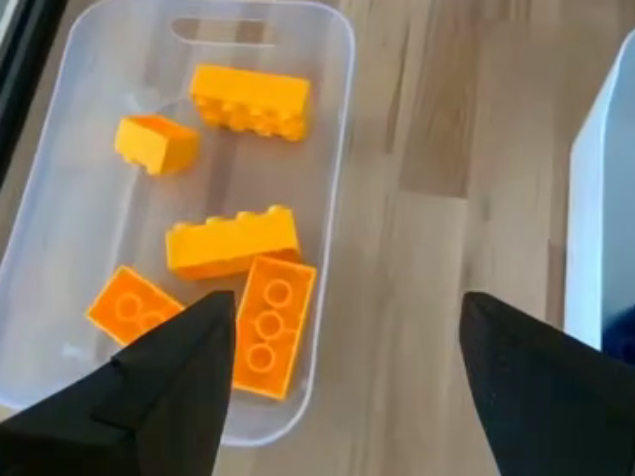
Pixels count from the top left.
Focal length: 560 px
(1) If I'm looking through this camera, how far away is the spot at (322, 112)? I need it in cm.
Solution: Approximately 33.1cm.
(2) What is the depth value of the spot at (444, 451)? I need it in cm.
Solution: Depth: 27.4cm.
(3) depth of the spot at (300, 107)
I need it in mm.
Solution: Roughly 297mm.
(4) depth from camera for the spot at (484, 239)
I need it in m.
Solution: Around 0.302m.
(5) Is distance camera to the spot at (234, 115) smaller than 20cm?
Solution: no
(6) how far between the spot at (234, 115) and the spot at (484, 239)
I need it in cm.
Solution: approx 15.4cm
